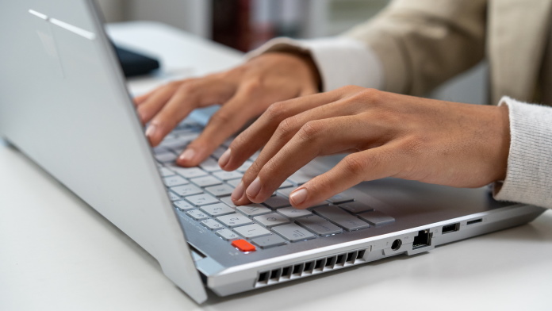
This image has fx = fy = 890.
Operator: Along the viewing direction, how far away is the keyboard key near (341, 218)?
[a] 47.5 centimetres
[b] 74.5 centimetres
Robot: [a] 47.5 centimetres
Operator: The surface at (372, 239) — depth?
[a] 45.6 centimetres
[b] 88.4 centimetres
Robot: [a] 45.6 centimetres
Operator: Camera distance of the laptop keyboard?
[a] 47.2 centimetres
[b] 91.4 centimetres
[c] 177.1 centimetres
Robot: [a] 47.2 centimetres
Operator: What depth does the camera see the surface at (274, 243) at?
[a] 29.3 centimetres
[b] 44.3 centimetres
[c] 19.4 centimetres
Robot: [b] 44.3 centimetres
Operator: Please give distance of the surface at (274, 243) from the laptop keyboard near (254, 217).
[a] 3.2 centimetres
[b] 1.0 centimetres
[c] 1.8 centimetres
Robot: [a] 3.2 centimetres
